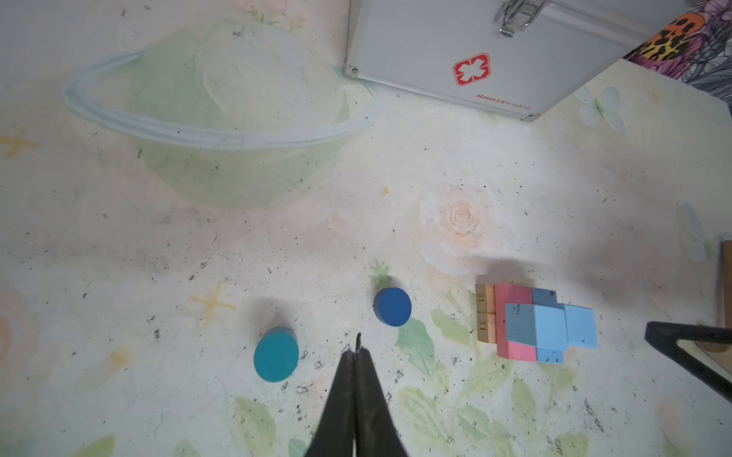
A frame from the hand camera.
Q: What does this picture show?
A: It shows a table with a pale floral covering, seen from above, holding coloured blocks, two round pieces, a translucent rimmed item and a silver case.
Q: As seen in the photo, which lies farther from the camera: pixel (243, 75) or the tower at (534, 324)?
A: pixel (243, 75)
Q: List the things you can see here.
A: A silver case, a translucent rimmed item, a teal cylinder, a dark blue cylinder, a group of coloured blocks, some patterned material and dark pointed gripper tips.
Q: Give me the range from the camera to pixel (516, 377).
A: ~247 millimeters
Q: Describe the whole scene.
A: A table covered in a faded flower and leaf print is seen from above, with a silver latched case bearing a red emblem at the top and a pale translucent rimmed item at the upper left. A teal cylinder and a dark blue one stand apart on the cloth, and pink, blue and wood-coloured blocks are grouped on the right. Dark pointed gripper parts reach in from the bottom and right edges.
